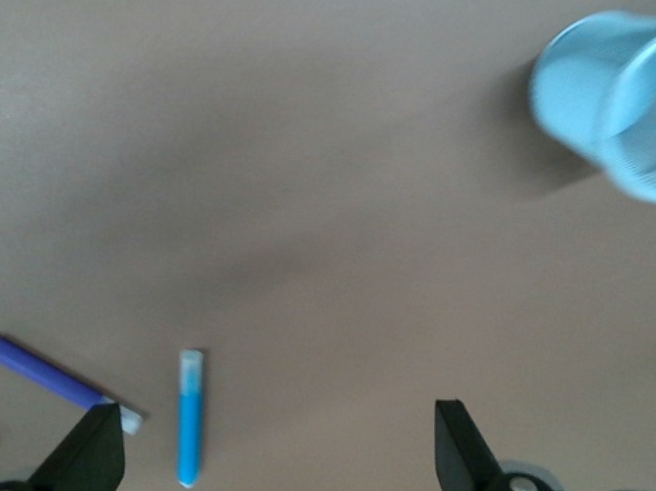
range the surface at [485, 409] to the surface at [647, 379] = 135 mm
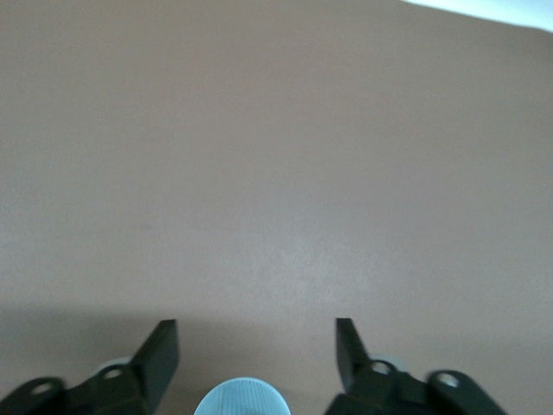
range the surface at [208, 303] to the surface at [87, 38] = 281 mm
